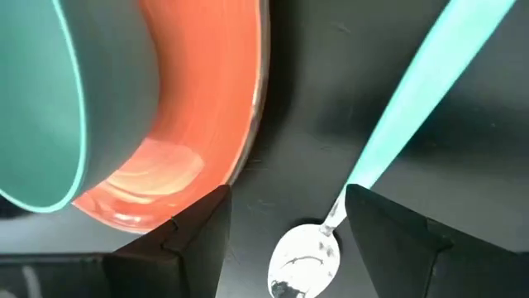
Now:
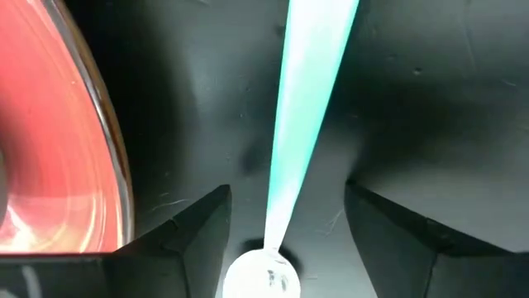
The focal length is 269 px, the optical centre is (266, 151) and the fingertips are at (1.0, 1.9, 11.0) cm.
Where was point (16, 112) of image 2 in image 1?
[185, 66]
